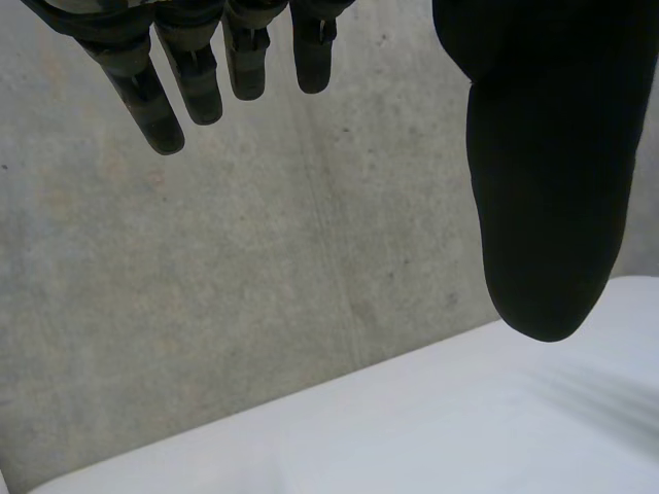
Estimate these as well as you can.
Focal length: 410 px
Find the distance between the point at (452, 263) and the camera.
78.1 centimetres
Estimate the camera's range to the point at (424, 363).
69.4 centimetres
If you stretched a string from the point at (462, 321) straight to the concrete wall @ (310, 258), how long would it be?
33.2 centimetres
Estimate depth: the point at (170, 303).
64.9 centimetres
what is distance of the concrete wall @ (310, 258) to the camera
70.7 centimetres
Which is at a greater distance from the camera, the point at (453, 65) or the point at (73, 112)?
The point at (453, 65)
